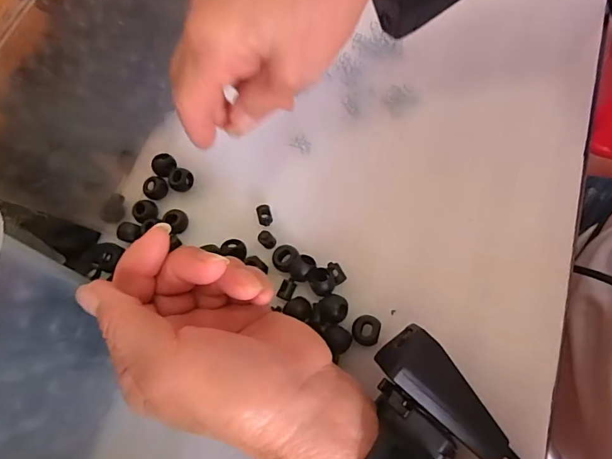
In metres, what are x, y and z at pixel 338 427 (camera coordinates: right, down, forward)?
(0.015, 0.088, 0.186)

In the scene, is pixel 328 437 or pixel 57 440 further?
pixel 57 440

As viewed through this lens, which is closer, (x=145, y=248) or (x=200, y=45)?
(x=200, y=45)

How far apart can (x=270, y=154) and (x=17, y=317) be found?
0.203m

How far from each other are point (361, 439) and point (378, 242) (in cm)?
14.6

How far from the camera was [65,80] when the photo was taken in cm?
41.0

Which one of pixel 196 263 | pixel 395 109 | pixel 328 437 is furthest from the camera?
pixel 395 109

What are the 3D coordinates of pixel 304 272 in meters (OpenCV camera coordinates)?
(-0.001, 0.030, 0.290)

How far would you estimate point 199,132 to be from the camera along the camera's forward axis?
260 mm

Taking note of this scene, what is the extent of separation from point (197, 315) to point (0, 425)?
0.105 meters

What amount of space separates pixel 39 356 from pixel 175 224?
134mm

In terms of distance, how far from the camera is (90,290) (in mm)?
208

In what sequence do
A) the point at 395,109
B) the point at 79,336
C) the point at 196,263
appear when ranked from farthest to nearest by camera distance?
the point at 395,109, the point at 79,336, the point at 196,263

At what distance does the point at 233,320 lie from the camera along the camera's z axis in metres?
0.239

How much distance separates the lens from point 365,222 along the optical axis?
1.023 ft

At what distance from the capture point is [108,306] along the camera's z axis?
7.83 inches

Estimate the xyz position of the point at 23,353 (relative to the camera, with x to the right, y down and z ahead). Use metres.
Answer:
(-0.141, 0.062, 0.217)

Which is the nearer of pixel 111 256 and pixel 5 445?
pixel 5 445

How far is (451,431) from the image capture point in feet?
0.685

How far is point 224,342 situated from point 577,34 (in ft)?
1.234

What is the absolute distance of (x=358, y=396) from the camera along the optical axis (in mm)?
207

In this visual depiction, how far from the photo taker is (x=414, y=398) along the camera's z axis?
0.685ft

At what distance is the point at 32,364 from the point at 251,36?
0.201 metres
